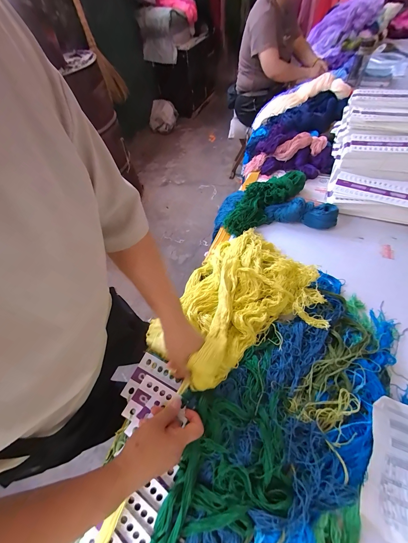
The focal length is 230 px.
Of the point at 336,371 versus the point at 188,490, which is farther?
the point at 336,371

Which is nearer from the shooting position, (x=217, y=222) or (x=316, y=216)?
(x=316, y=216)

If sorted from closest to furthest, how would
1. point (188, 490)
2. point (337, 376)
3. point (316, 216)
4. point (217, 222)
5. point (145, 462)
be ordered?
1. point (145, 462)
2. point (188, 490)
3. point (337, 376)
4. point (316, 216)
5. point (217, 222)

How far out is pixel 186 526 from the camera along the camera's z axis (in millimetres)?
338

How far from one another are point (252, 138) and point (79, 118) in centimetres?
99.7

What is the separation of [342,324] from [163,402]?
0.429 metres

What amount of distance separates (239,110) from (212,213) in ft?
2.495

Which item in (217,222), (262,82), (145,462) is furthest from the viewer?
(262,82)

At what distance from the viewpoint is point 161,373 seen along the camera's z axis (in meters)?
0.447

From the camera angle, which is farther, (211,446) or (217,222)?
(217,222)

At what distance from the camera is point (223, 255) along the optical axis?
0.627 meters

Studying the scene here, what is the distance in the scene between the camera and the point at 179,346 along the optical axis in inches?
15.57

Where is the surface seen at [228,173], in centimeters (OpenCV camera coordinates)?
(22.5, -90.7, 210.6)

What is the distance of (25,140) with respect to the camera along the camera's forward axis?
0.567ft

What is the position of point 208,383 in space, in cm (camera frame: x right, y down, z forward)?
(0.8, 19.4, 39.6)

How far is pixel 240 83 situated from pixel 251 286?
174.9cm

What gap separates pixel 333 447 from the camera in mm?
384

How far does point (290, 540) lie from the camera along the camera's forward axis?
13.10 inches

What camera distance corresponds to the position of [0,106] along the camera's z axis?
15.7 centimetres

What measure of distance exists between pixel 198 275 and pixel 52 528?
50.1cm

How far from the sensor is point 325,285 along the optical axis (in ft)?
2.030

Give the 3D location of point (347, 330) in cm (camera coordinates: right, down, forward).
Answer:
(33.5, 13.9, 53.3)

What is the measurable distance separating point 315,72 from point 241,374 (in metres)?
1.859
